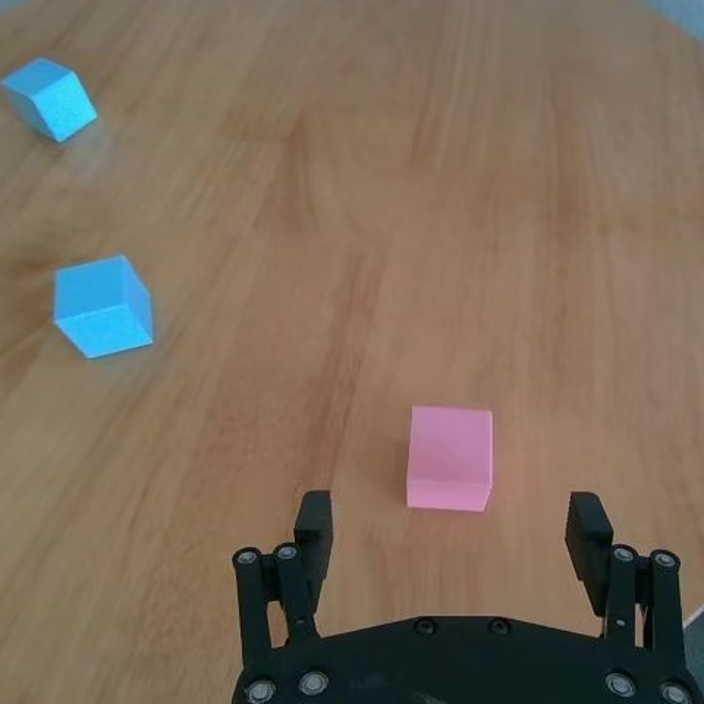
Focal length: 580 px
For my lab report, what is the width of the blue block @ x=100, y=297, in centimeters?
4.1 centimeters
